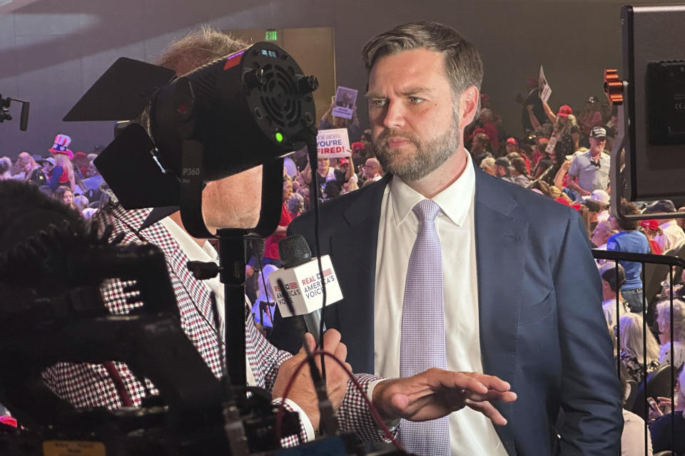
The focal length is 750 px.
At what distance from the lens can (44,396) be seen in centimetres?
73

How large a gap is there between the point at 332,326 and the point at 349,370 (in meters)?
1.50

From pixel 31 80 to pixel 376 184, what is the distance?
36.6ft

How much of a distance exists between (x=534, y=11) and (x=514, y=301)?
11113 millimetres

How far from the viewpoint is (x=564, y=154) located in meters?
10.0

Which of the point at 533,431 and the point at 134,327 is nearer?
the point at 134,327

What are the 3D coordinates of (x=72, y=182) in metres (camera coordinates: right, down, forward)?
(-3.74, -0.63, 10.41)

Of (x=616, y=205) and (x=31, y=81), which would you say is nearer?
(x=616, y=205)

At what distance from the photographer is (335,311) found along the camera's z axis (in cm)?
228

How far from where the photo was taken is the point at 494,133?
1073 centimetres

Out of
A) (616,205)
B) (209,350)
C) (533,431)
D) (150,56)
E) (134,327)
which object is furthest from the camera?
(150,56)

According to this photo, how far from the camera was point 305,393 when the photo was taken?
1.27 m

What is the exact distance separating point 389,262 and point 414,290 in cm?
16

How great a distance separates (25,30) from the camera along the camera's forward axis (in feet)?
39.9

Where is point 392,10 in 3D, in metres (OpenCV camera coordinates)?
(0.81, -3.51, 12.12)

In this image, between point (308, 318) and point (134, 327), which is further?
point (308, 318)

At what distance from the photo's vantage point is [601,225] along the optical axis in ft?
21.3

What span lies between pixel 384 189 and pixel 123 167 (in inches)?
53.9

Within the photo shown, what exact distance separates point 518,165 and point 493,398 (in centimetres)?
835

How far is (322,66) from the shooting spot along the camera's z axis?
11969 mm

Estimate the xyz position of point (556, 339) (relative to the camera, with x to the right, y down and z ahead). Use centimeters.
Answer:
(61, 32, 214)

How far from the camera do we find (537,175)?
10023 millimetres

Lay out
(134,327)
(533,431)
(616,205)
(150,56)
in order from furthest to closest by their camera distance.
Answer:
(150,56) > (533,431) > (616,205) > (134,327)
